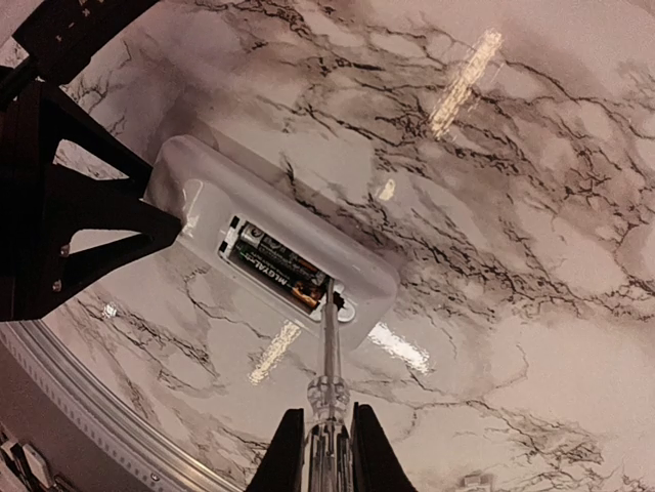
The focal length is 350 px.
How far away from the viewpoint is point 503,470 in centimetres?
17.9

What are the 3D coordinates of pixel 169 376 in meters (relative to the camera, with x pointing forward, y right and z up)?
(0.224, -0.107, -0.095)

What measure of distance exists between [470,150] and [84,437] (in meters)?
0.463

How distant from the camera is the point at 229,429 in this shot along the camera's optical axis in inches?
8.83

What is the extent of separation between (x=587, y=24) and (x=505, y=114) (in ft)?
0.213

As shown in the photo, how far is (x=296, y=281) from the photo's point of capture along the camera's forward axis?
0.503 feet

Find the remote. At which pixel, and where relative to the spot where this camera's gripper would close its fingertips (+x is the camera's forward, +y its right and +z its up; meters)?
[266, 240], offset (0.056, -0.025, 0.052)

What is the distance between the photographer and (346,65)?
14.0 cm

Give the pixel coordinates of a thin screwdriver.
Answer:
(330, 354)

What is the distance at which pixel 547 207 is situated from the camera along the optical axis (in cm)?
13.4

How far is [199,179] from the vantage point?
0.150 m

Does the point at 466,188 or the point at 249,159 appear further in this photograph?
the point at 249,159

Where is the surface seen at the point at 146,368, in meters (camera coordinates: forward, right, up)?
(0.228, -0.127, -0.092)

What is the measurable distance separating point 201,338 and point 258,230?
9.6cm

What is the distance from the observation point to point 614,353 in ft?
0.461

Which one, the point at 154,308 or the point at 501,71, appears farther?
the point at 154,308

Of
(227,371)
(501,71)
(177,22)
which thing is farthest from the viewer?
(227,371)

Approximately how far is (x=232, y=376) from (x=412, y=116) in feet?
0.586

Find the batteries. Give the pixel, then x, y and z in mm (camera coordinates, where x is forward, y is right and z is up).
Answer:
(278, 270), at (154, -18, -12)

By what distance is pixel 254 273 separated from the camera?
0.156m
